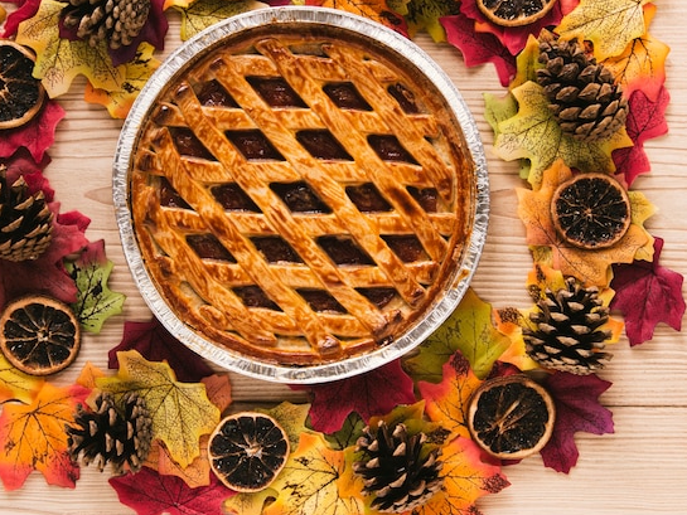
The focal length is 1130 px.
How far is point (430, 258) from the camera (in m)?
0.675
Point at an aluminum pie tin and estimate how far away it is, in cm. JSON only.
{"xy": [328, 29], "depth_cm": 66.5}
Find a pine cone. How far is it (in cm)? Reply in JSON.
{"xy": [580, 90], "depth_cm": 65.7}
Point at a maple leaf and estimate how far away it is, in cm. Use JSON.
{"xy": [574, 254], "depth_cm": 68.4}
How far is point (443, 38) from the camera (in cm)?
68.8
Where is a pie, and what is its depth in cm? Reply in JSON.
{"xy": [300, 194], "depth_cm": 67.6}
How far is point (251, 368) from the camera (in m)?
0.664
